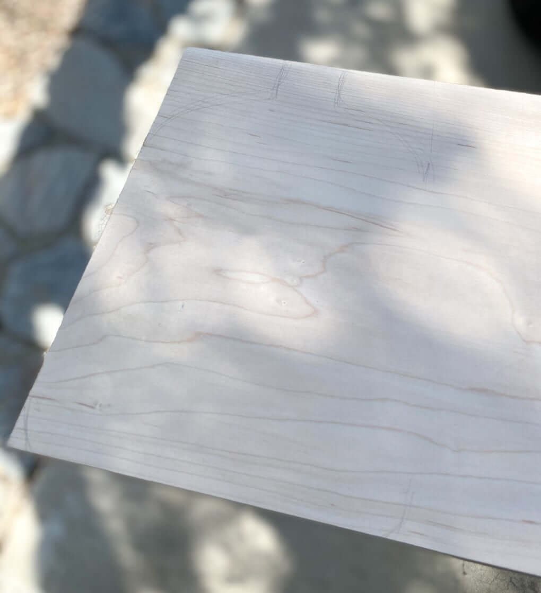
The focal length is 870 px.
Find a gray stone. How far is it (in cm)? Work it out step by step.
Pixel: (89, 95)
Edges: (77, 36), (99, 148)
Span in the image = √((99 - 77)² + (148 - 36)²) = 114 px
True span ≈ 25.0 cm
Distance = focal length × true span / span in the image = 870 × 25.0 / 114 = 190.8 cm
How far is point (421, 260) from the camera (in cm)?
117.1
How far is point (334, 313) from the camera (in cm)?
115.2
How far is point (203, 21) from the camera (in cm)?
200.9
